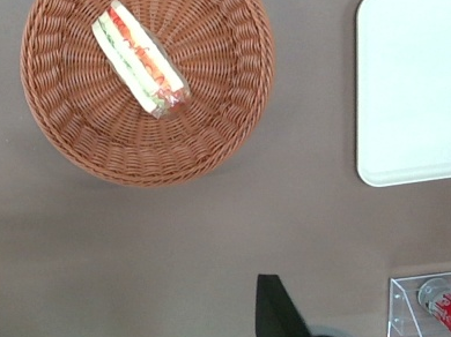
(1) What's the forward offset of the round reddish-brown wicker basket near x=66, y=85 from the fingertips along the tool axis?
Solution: 0.413 meters forward.
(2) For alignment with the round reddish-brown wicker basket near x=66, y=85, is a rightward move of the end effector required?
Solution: No.
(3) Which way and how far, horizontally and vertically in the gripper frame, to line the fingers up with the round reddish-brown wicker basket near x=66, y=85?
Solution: 0.105 meters left, then 0.050 meters up.
